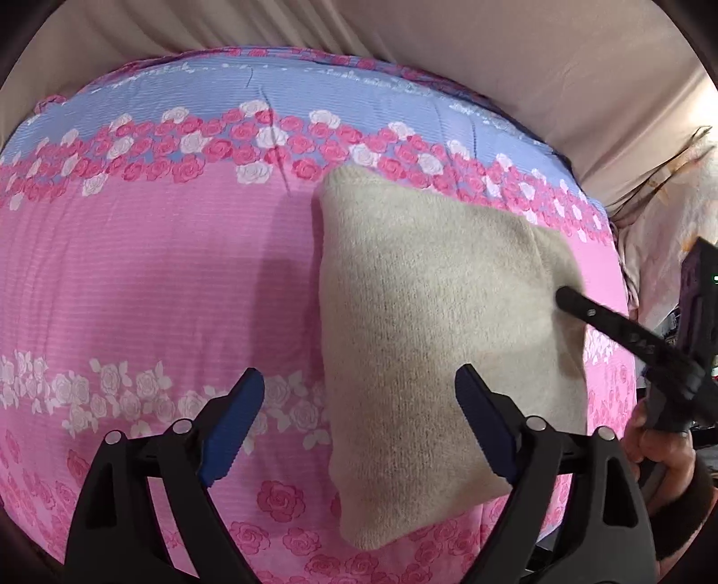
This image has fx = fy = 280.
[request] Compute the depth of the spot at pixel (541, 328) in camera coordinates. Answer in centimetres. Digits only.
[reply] 17.2
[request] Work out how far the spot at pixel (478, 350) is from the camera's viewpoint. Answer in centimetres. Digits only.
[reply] 15.0
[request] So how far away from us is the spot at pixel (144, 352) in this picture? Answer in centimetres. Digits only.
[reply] 14.8
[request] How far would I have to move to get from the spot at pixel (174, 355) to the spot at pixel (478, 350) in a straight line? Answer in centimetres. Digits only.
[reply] 19.9
